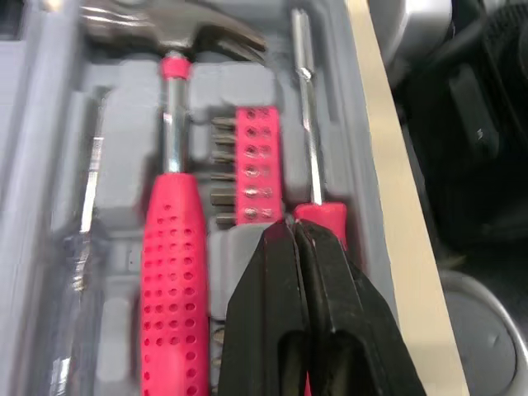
* **depth at the bit holder:** 118 mm.
* **required jaw opening for the bit holder:** 17 mm.
